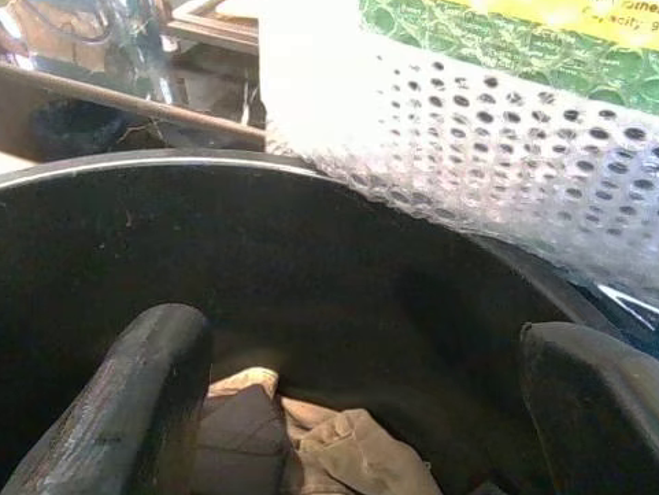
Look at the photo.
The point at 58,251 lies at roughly 227 millimeters from the camera.
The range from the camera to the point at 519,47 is 145 millimeters.
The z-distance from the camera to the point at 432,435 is 258 millimeters.
